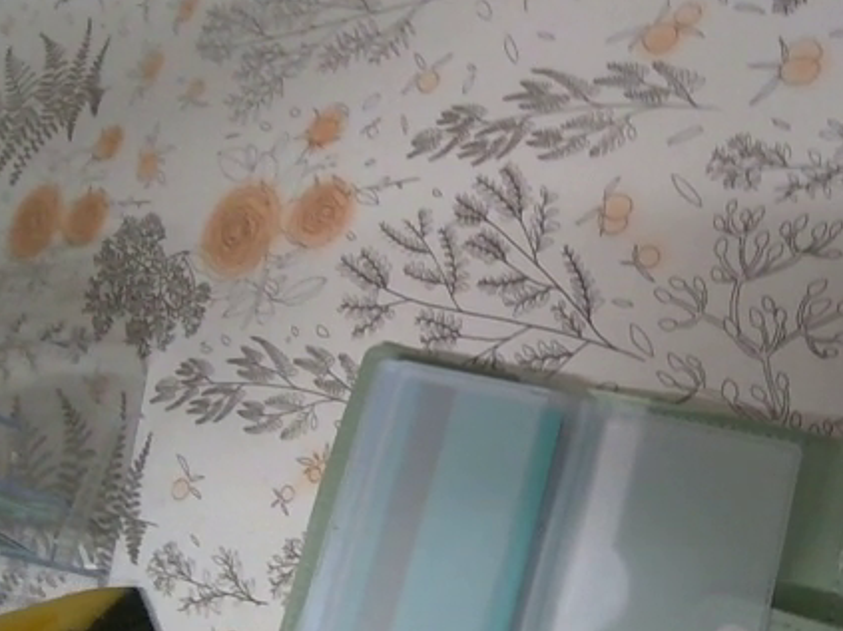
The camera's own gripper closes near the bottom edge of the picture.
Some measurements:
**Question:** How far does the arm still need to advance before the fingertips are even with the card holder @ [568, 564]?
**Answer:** about 9.1 centimeters

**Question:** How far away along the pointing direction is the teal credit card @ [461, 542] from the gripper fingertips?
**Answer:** about 10.4 centimeters

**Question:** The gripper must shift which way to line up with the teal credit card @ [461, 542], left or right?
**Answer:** left

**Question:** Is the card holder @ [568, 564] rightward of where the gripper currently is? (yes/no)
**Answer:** yes

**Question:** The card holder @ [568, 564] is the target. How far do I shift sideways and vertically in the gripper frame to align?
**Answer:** 1.4 centimeters to the right, 7.4 centimeters down

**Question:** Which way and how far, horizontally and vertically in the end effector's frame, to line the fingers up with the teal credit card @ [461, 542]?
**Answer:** 1.5 centimeters to the left, 7.8 centimeters down

